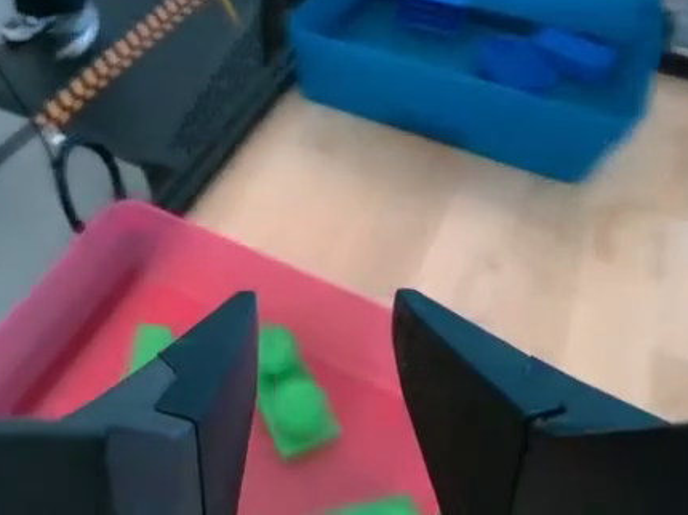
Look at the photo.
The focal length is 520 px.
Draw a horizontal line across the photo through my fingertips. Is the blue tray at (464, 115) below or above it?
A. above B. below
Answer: A
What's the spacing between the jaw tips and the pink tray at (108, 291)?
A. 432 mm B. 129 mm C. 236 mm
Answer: C
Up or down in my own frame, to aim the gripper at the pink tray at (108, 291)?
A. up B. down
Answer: B
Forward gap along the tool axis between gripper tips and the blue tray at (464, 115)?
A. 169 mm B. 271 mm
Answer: B
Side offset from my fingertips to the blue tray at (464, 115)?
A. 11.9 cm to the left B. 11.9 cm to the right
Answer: B
